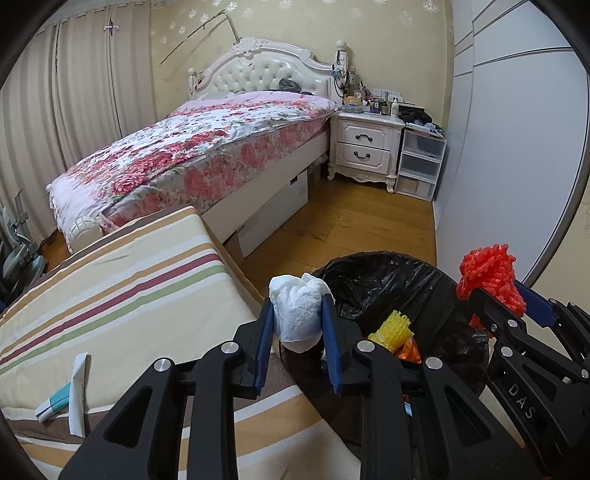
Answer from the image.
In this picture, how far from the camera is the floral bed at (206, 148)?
25.9 inches.
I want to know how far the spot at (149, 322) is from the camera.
6.6 inches.
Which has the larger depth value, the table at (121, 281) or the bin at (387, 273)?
The bin.
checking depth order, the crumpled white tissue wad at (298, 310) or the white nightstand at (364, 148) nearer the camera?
The crumpled white tissue wad.
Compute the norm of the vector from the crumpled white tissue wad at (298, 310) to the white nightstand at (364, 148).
65.0 inches.
